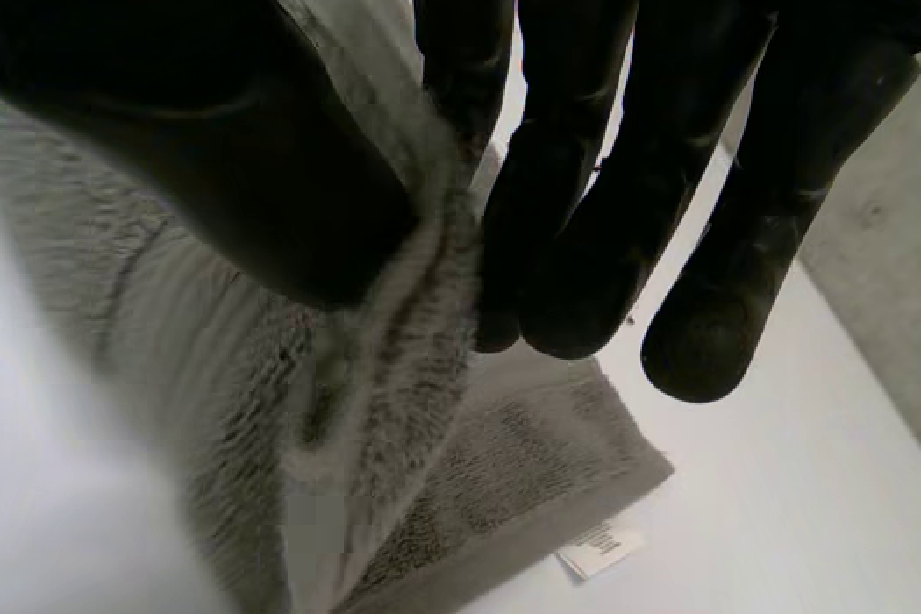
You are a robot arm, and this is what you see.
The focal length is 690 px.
the small white label breadth	1.9 centimeters
measured depth of the small white label	32.3 centimeters
